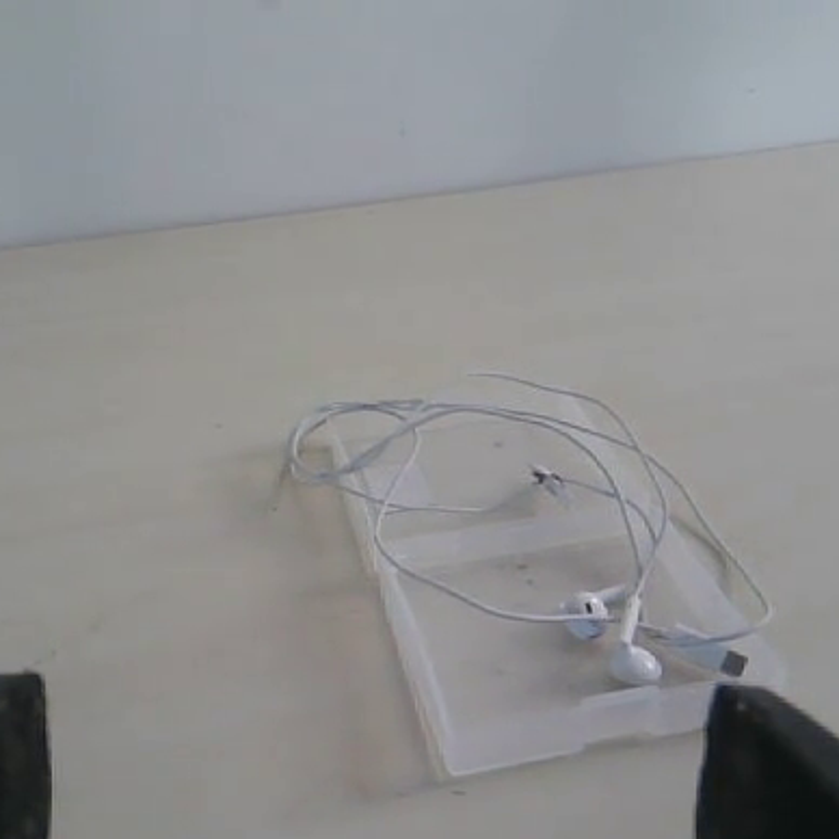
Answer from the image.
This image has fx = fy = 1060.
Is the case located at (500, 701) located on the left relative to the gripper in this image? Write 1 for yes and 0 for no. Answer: 0
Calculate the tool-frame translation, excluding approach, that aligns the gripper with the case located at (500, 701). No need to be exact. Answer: right: 0.04 m, down: 0.12 m
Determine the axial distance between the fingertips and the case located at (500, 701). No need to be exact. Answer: 0.19 m
